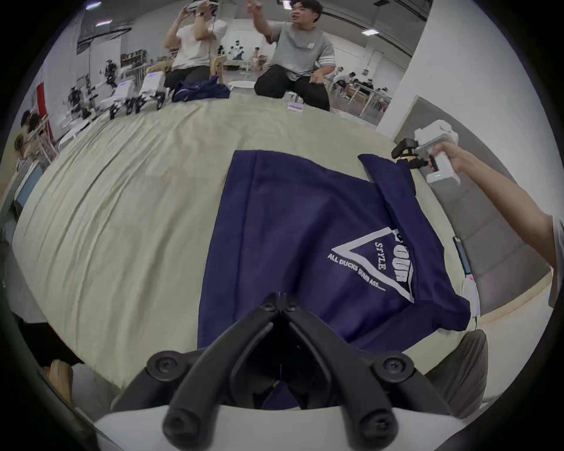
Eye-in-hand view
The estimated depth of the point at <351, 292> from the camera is 23 cm.
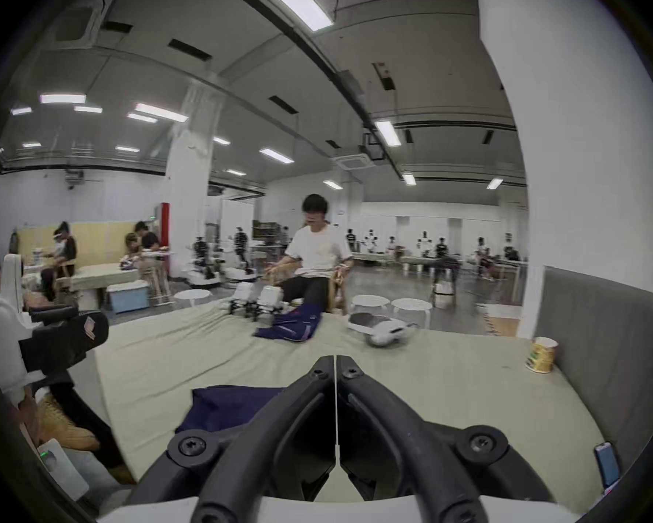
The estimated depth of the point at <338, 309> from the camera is 166 cm.
